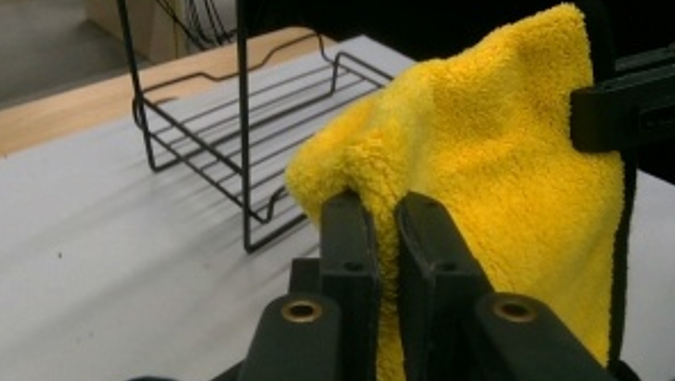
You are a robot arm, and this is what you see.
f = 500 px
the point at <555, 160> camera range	0.17 m
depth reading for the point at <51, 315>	0.26 m
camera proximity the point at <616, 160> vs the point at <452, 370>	the point at <452, 370>
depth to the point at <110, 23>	1.84 m
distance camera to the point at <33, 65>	1.64 m
